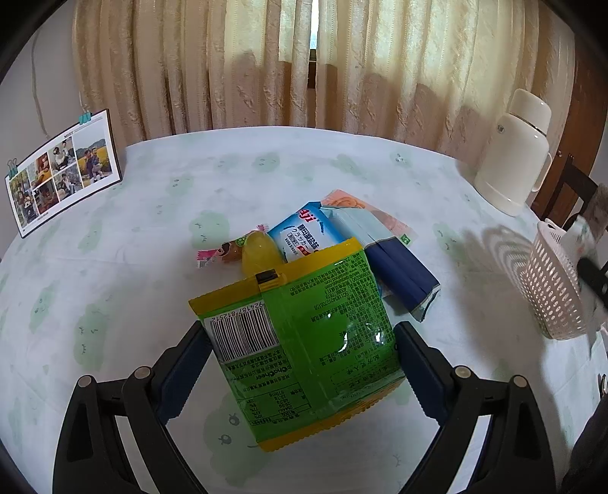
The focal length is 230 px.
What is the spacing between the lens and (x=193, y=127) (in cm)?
70.4

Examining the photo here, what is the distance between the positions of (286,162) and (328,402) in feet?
1.063

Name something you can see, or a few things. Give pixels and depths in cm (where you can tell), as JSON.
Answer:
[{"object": "yellow jelly cup", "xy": [258, 251], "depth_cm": 16.6}, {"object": "light blue cracker pack", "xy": [304, 232], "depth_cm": 17.9}, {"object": "tablecloth", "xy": [152, 213], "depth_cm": 24.6}, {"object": "photo calendar", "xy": [60, 167]}, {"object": "dark blue pack", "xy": [399, 270], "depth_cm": 16.8}, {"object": "orange pack", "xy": [393, 224], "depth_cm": 23.3}]

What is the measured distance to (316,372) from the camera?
0.094 m

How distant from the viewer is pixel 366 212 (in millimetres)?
217

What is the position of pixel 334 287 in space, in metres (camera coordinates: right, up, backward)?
(0.014, -0.013, -0.104)

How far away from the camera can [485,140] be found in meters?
0.714

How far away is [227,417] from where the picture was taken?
0.383 feet

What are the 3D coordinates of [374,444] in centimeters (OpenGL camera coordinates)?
(4.5, -11.8, -10.8)

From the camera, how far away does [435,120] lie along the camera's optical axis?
71.0cm

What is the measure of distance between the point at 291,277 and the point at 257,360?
40 mm

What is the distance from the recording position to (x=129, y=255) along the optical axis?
0.199 metres

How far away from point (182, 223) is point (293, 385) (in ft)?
0.709

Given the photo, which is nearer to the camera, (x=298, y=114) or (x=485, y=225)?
(x=485, y=225)

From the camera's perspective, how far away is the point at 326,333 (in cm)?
9.8

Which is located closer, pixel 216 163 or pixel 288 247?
pixel 288 247

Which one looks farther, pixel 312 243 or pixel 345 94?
pixel 345 94

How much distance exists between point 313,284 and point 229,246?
4.57 inches
